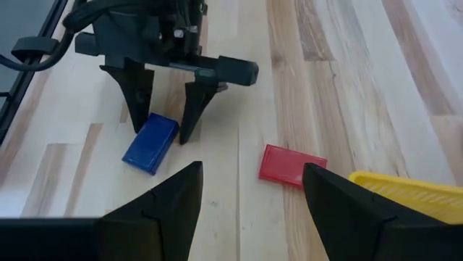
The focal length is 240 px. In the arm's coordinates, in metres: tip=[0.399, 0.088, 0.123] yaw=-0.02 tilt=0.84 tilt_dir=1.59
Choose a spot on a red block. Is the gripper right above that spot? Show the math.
Red block: at (283, 162)
Spot straight below the gripper: (248, 216)
Gap right in the picture ≈ 0.037 m
Gap up in the picture ≈ 0.049 m
Picture right, in the arm's axes = (cos(yaw), sin(yaw)) = (cos(-0.02), sin(-0.02)) = (1.000, -0.020)
Picture up, in the arm's axes = (-sin(yaw), cos(yaw)) = (0.020, 1.000)
Move = gap right × picture right + gap up × picture up = 0.037 × (1.000, -0.020) + 0.049 × (0.020, 1.000) = (0.038, 0.048) m
New position = tip + move = (0.399, 0.088) + (0.038, 0.048) = (0.437, 0.136) m
Distance to move = √(0.038² + 0.048²) = 0.061 m
Lined up (within 0.02 m)? 0.061 ≥ 0.02, so no
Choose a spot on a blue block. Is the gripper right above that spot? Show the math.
Blue block: at (148, 148)
Spot straight below the gripper: (248, 216)
Gap right in the picture ≈ -0.104 m
Gap up in the picture ≈ 0.066 m
Picture right, in the arm's axes = (cos(yaw), sin(yaw)) = (cos(-0.02), sin(-0.02)) = (1.000, -0.020)
Picture up, in the arm's axes = (-sin(yaw), cos(yaw)) = (0.020, 1.000)
Move = gap right × picture right + gap up × picture up = -0.104 × (1.000, -0.020) + 0.066 × (0.020, 1.000) = (-0.103, 0.068) m
New position = tip + move = (0.399, 0.088) + (-0.103, 0.068) = (0.296, 0.156) m
Distance to move = √((-0.103)² + 0.068²) = 0.123 m
Lined up (within 0.02 m)? 0.123 ≥ 0.02, so no
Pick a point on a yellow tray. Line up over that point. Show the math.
Yellow tray: at (435, 199)
Spot straight below the gripper: (248, 216)
Gap right in the picture ≈ 0.153 m
Gap up in the picture ≈ 0.006 m
Picture right, in the arm's axes = (cos(yaw), sin(yaw)) = (cos(-0.02), sin(-0.02)) = (1.000, -0.020)
Picture up, in the arm's axes = (-sin(yaw), cos(yaw)) = (0.020, 1.000)
Move = gap right × picture right + gap up × picture up = 0.153 × (1.000, -0.020) + 0.006 × (0.020, 1.000) = (0.153, 0.003) m
New position = tip + move = (0.399, 0.088) + (0.153, 0.003) = (0.552, 0.091) m
Distance to move = √(0.153² + 0.003²) = 0.153 m
Already lined up (within 0.02 m)? 0.153 ≥ 0.02, so no
